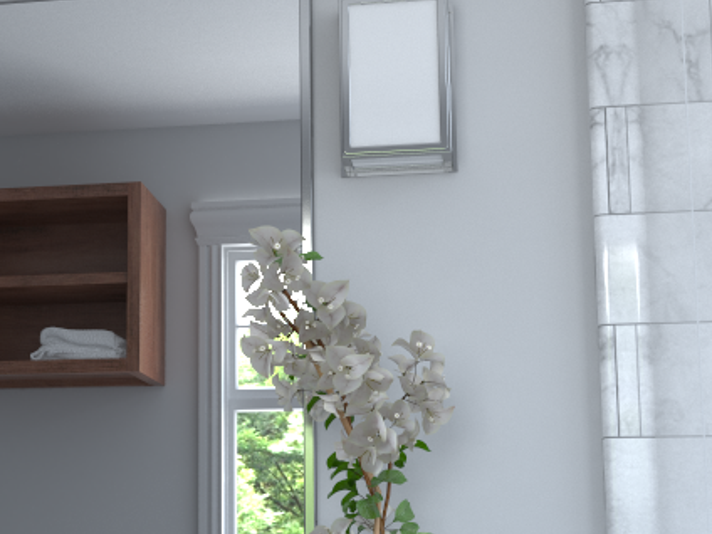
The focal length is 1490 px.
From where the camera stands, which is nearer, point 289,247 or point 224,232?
point 289,247

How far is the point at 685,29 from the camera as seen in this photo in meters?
3.17

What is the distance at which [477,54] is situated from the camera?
2.34 metres

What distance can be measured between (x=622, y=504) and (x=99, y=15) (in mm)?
1100

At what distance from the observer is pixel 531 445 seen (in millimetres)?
2218

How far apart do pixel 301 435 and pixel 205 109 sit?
0.53 metres

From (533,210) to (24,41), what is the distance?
0.85 m

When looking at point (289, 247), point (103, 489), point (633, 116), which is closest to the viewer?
point (289, 247)

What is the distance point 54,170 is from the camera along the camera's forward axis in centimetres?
234

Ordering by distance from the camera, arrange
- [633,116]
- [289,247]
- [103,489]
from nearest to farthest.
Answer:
[289,247], [103,489], [633,116]

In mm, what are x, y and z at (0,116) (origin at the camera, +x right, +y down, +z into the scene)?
(-571, -244, 2363)

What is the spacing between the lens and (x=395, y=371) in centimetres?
226

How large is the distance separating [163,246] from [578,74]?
0.68m

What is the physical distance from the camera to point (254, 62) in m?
2.34

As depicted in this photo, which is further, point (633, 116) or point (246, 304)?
point (633, 116)

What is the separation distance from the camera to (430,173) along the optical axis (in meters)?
2.31

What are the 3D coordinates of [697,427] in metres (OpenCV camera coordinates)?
(0.61, 0.29, 2.79)

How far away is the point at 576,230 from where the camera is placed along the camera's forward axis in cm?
228

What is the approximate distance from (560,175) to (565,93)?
0.13 meters

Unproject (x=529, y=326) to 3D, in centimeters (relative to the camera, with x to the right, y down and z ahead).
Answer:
(25, 9, 225)

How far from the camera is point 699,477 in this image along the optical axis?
2741 millimetres

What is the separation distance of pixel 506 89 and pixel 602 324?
393mm
